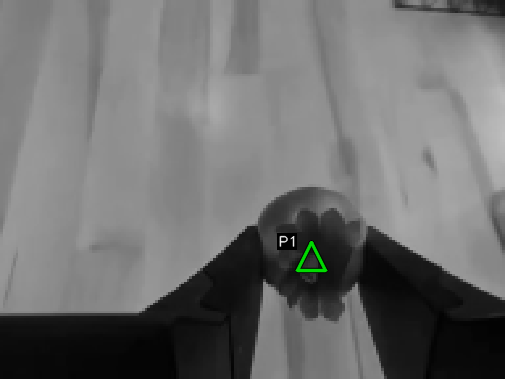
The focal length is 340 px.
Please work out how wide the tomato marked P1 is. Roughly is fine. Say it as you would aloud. three centimetres
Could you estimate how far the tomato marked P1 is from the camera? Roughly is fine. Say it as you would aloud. nine centimetres
